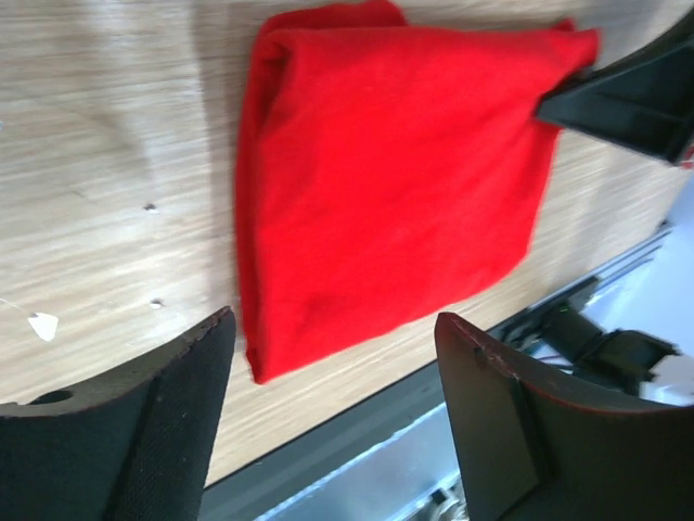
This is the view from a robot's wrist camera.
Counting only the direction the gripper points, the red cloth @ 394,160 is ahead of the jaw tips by 93 mm.
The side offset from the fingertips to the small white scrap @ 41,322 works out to 131 mm left.
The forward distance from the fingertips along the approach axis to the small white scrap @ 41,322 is 18 mm.
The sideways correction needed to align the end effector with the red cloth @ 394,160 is 27 mm right.
